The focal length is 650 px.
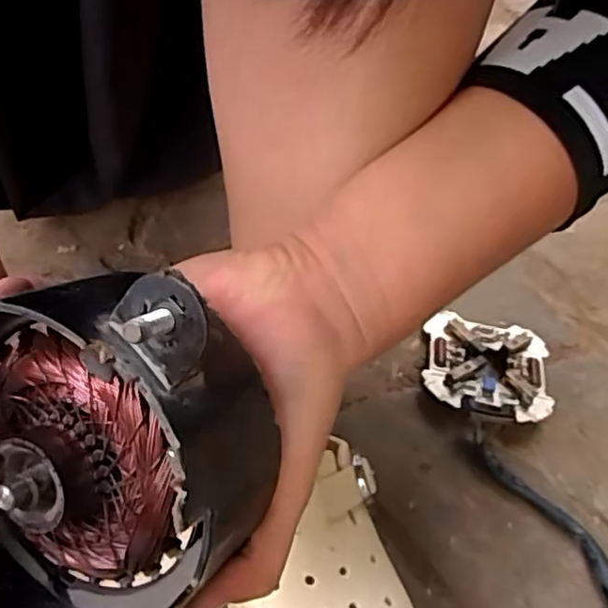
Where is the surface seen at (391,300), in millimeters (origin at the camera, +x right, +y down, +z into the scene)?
(27, -1, 238)

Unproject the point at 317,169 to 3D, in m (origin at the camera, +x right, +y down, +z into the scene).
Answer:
(0.002, -0.052, 0.265)

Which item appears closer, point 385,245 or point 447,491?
point 385,245

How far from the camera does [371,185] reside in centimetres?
25.3

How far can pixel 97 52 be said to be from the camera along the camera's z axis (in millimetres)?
269

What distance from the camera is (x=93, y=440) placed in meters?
0.18

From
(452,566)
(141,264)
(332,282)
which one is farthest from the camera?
(141,264)

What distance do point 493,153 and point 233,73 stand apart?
9.9cm

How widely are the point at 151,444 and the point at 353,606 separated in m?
0.22

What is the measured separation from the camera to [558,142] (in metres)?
0.25

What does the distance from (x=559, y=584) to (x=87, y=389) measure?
15.31 inches

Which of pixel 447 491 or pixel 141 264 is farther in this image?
pixel 141 264

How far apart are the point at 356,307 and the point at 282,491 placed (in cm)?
6.8

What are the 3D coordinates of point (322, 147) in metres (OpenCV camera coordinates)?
(0.004, -0.058, 0.258)

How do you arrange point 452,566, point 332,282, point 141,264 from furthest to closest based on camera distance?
point 141,264
point 452,566
point 332,282

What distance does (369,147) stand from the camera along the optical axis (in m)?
0.26

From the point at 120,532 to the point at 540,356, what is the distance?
0.42 meters

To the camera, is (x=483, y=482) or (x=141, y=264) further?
(x=141, y=264)

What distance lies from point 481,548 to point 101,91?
0.37 m

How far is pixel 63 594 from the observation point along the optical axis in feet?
0.67

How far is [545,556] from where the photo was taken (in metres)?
0.46

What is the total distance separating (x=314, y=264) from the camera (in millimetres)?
242

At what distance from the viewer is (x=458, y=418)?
50.3 centimetres
